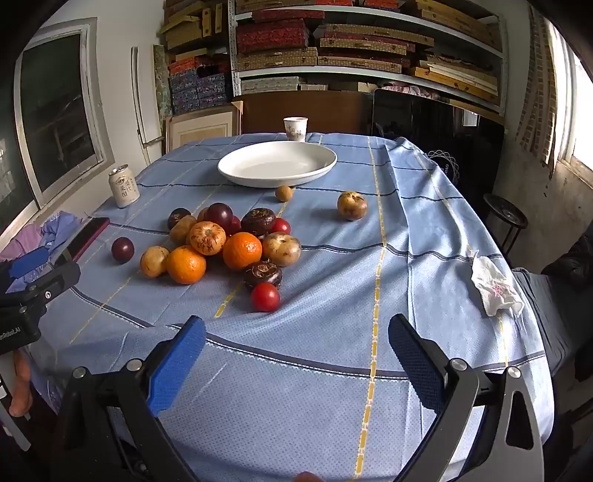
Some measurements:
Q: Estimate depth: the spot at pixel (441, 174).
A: About 17 inches.
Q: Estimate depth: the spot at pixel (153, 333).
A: About 6 inches.
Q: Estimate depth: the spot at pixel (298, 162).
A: About 20 inches.
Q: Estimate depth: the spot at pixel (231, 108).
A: About 50 inches.
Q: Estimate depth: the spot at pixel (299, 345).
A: About 7 inches.
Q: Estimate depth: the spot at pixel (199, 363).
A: About 6 inches.
